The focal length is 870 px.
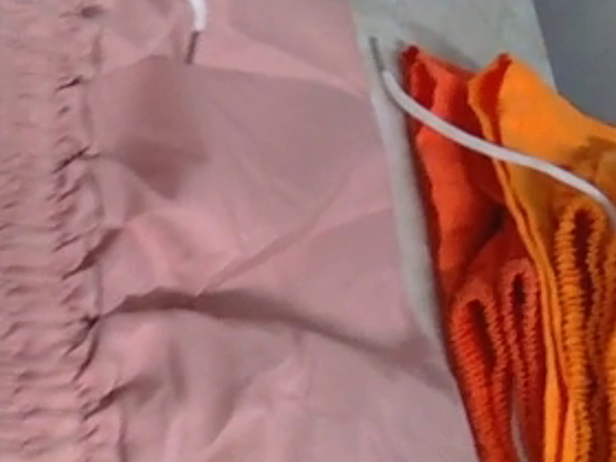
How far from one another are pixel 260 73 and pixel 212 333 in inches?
4.38

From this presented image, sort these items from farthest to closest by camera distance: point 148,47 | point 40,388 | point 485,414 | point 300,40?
point 485,414 > point 300,40 > point 148,47 > point 40,388

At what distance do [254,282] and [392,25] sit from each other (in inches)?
10.08

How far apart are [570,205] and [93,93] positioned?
0.968 ft

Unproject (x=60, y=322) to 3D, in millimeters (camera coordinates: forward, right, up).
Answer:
(213, -62, -23)

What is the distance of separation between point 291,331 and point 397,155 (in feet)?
0.668

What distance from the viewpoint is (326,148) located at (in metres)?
0.343

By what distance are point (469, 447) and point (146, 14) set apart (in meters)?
0.198

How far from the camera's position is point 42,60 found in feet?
0.701

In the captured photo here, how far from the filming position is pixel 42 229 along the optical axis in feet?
0.699

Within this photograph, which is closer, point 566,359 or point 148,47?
point 148,47

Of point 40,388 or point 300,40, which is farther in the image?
point 300,40

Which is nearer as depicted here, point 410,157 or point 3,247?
point 3,247

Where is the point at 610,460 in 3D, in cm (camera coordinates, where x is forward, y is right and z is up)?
(43.9, 14.0, -10.9)

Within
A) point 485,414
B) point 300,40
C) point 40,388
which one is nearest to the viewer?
point 40,388

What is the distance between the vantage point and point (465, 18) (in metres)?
0.584

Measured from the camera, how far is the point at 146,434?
224 millimetres

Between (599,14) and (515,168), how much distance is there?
313 millimetres

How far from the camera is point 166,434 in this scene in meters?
0.229

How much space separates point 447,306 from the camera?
1.488 feet

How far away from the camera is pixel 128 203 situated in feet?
0.775

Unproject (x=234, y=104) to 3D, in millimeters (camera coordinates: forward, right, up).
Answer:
(302, -26, 44)

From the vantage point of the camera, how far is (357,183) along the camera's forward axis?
1.175ft
